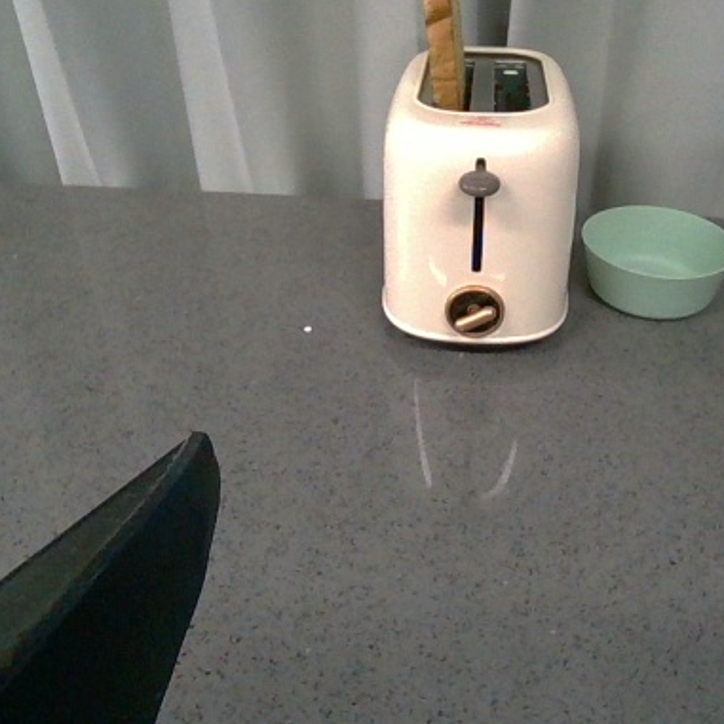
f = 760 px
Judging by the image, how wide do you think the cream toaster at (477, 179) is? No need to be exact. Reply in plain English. The physical width of the cream toaster at (477, 179) comes out to 12 cm.
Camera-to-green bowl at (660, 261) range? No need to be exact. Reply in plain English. The camera sees the green bowl at (660, 261) at a depth of 65 cm.
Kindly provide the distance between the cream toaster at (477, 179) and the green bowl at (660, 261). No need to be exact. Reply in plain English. Measured point to point, the cream toaster at (477, 179) and the green bowl at (660, 261) are 26 cm apart.
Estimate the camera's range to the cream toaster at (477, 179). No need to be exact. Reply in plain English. The estimated depth of the cream toaster at (477, 179) from the camera is 45 cm.
